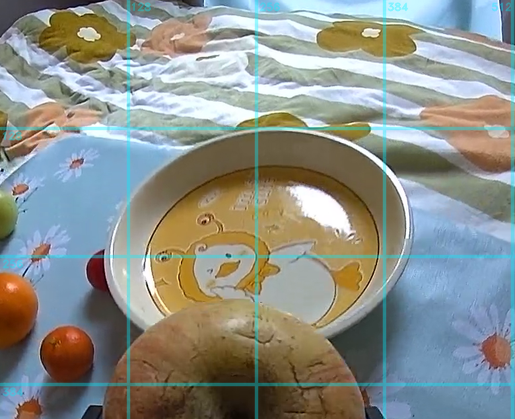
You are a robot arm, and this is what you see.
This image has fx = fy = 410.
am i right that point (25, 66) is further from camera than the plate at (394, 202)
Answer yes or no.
yes
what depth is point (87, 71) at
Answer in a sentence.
I'd say 43.1 in.
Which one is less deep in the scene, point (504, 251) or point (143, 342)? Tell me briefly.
Looks like point (143, 342).
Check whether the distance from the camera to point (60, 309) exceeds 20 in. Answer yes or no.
no
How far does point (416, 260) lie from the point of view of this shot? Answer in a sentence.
The depth is 10.2 in.
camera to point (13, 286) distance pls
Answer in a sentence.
Point (13, 286) sits about 9.9 in away.
